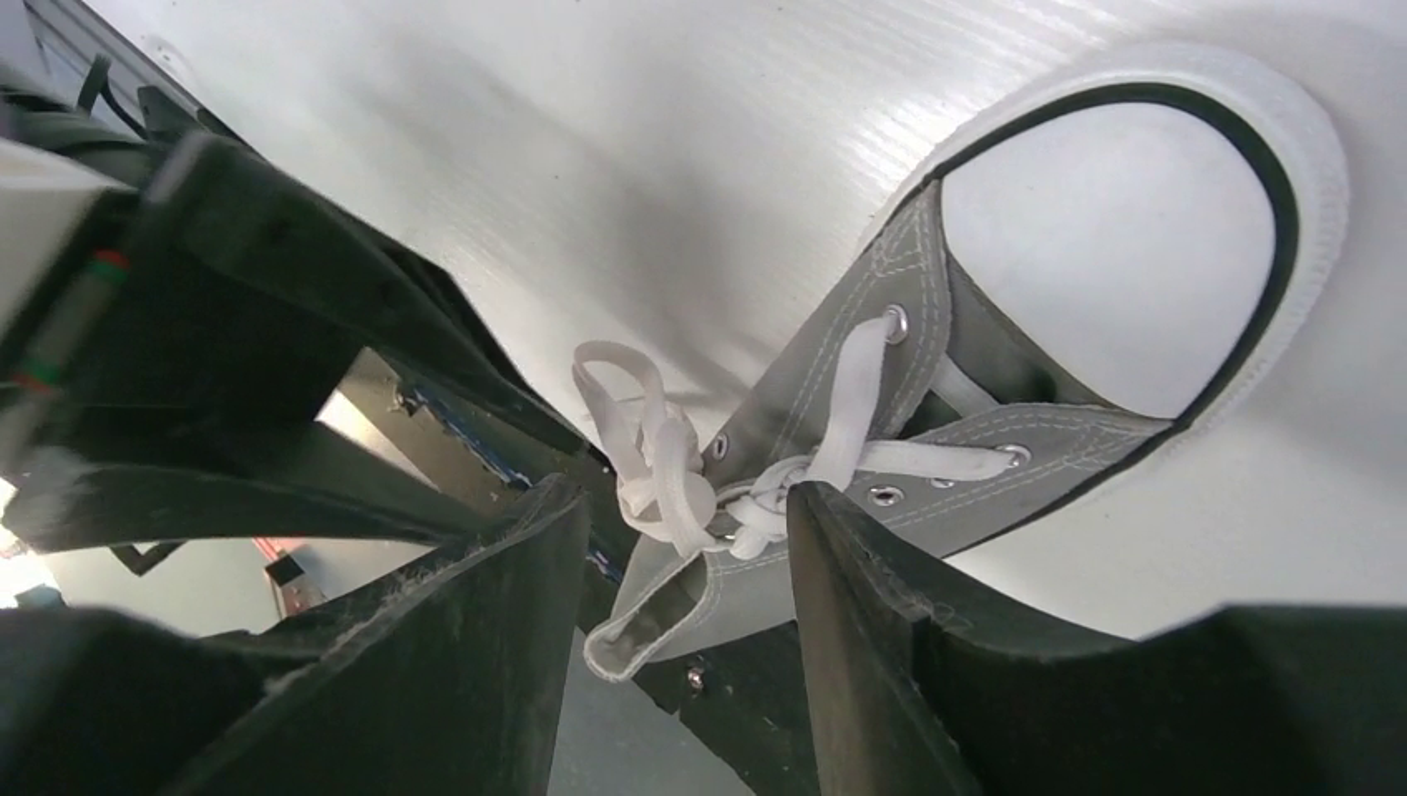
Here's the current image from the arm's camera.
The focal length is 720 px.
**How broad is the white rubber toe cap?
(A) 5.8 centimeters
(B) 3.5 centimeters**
(A) 5.8 centimeters

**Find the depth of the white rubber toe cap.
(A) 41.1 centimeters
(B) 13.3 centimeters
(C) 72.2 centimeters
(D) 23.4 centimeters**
(B) 13.3 centimeters

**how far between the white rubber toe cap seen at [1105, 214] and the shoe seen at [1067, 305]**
1.9 centimeters.

